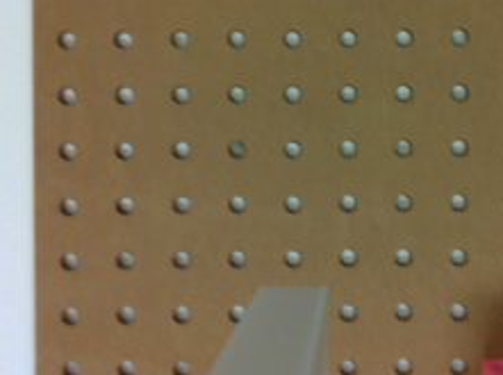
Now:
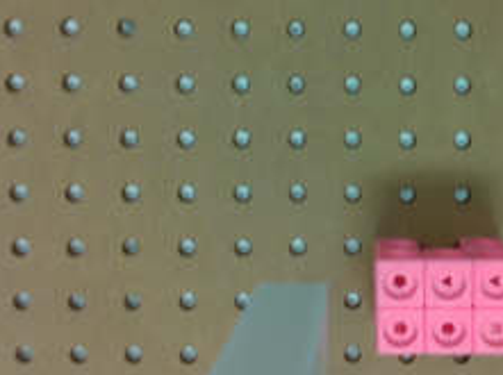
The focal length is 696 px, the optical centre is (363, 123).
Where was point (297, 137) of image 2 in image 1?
[403, 255]
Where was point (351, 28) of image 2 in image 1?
[458, 146]
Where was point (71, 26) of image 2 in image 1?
[182, 148]
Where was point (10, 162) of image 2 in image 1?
[118, 284]
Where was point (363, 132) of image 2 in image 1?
[469, 250]
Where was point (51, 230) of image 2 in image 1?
[159, 351]
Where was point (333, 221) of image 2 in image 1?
[441, 340]
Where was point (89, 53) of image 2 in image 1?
[199, 174]
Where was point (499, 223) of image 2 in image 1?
out of view
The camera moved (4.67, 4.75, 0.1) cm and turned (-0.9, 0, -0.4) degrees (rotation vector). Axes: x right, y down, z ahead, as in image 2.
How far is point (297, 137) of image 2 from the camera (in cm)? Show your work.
In image 1: (403, 255)
Lens distortion: small
Corrected for the turn = (403, 255) rotated by (0.9, 0, 0.4) degrees = (402, 244)
Shift in y = 244 - 137 = 107 px
Pixels from centre = 244 - 123 = 121 px
Depth = (focal length * move down - pixels from centre * move ahead) / shift = (696 * 4.75 - 121 * 0.1) / 107 = (3306 - 12.1) / 107 = 3293.9 / 107 = 30.8 cm
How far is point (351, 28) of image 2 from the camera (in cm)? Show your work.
In image 1: (458, 146)
Lens distortion: small
Corrected for the turn = (458, 146) rotated by (0.9, 0, 0.4) degrees = (458, 136)
Shift in y = 136 - 28 = 108 px
Pixels from centre = 136 - 123 = 13 px
Depth = (focal length * move down - pixels from centre * move ahead) / shift = (696 * 4.75 - 13 * 0.1) / 108 = (3306 - 1.3) / 108 = 3304.7 / 108 = 30.6 cm
